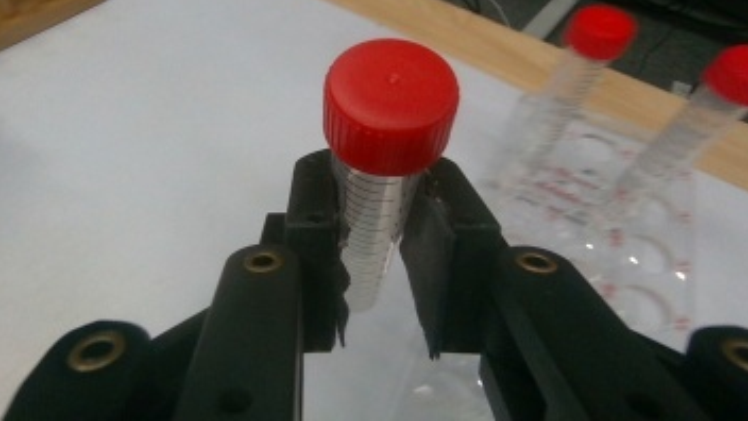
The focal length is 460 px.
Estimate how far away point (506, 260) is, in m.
0.071
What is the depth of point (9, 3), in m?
0.345
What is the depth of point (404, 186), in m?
0.077
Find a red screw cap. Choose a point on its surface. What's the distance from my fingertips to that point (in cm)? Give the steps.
Where the fingertips would meet: at (363, 192), depth ≈ 11.2 cm
Red screw cap: at (742, 71), depth ≈ 15.5 cm
Ahead = object depth − fingertip depth = 15.5 − 11.2 = 4.3 cm
Right of the fingertips ≈ 13.2 cm
Down from the fingertips ≈ -3.8 cm
Distance = √(ahead² + right² + down²) = √(4.3² + 13.2² + (-3.8)²) = 14.4 cm
